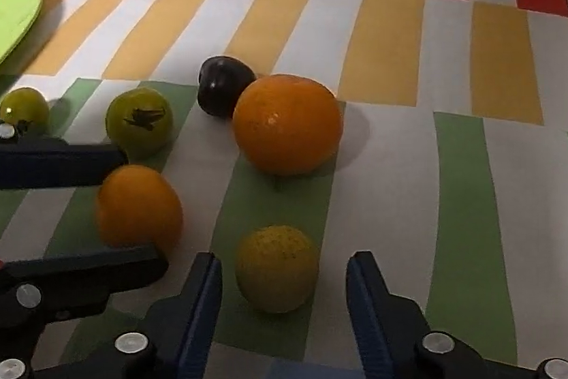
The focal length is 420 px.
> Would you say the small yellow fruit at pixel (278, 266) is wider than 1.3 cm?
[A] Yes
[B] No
A
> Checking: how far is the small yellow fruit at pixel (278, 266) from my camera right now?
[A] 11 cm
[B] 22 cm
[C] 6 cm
A
